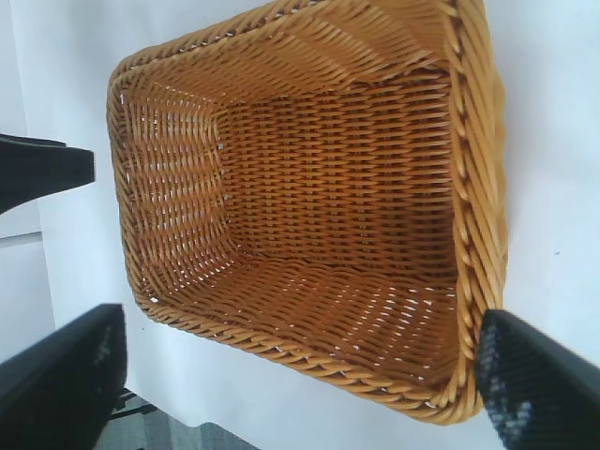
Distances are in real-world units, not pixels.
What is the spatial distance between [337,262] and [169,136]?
165 mm

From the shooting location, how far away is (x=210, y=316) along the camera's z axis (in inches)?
12.70

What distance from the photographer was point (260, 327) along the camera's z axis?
29.2cm

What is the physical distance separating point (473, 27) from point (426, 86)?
10.4 cm

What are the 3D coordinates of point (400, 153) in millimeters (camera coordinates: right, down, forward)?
(58, -36, 287)

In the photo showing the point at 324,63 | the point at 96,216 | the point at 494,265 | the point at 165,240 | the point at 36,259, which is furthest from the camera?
the point at 36,259

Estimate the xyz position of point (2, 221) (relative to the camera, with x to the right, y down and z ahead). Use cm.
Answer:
(-42.6, 1.1, 68.8)

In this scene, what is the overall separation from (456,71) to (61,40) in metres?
0.54

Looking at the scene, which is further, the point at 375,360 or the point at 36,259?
the point at 36,259

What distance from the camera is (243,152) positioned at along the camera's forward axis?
37.9 centimetres

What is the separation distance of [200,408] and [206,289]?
17.9 centimetres

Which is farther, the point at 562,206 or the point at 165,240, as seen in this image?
the point at 165,240

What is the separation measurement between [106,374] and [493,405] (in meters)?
0.09

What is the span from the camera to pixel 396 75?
283mm

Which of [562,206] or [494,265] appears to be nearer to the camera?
[494,265]

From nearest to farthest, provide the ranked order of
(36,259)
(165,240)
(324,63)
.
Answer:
(324,63) → (165,240) → (36,259)

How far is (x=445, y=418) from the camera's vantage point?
0.597 ft

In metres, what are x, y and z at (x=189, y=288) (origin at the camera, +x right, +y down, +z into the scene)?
(-0.087, 0.057, 0.368)

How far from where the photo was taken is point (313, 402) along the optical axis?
372 millimetres

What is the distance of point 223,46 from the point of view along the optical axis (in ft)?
0.86

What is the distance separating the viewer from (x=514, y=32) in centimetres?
24.5

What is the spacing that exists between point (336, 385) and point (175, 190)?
0.22 meters

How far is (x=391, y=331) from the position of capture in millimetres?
254
